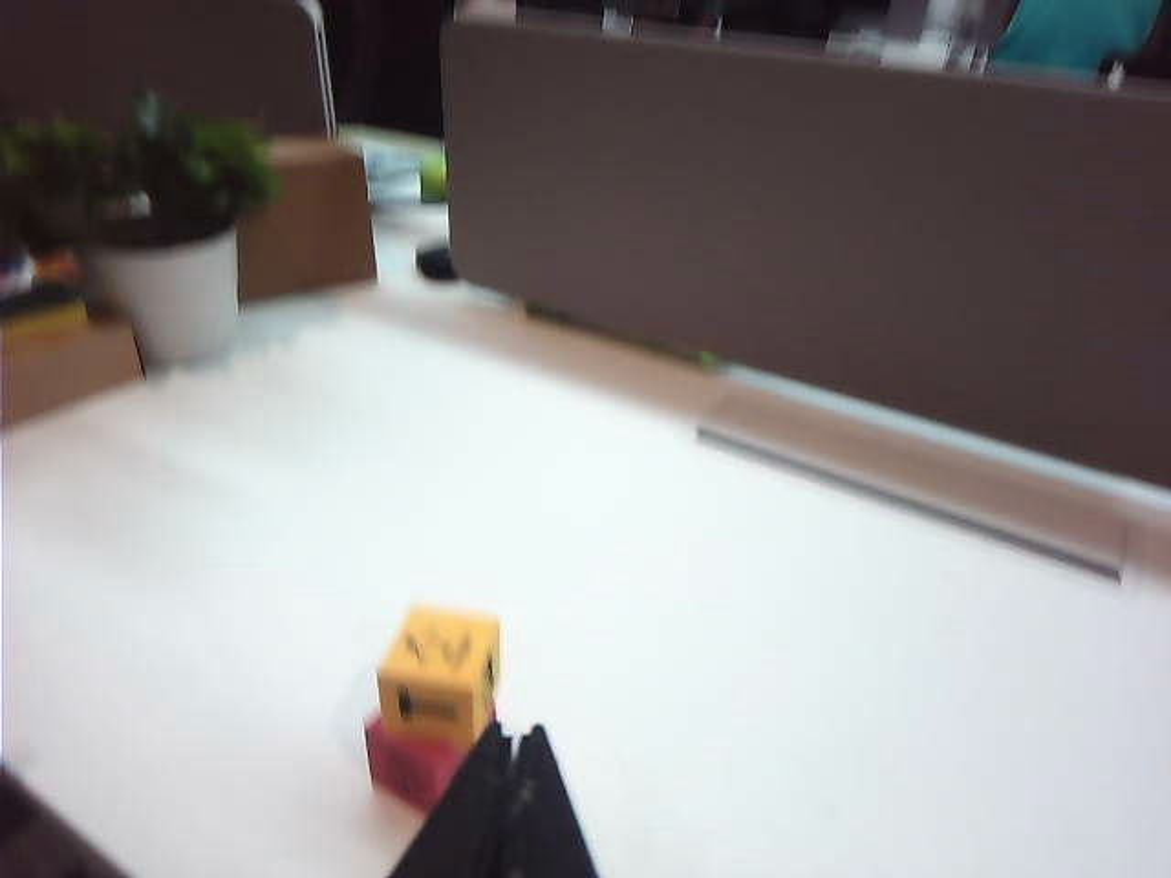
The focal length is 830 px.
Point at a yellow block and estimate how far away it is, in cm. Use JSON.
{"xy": [441, 666], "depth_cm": 41.1}
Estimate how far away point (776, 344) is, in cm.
84.1
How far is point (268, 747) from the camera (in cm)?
48.4
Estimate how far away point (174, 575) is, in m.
0.603
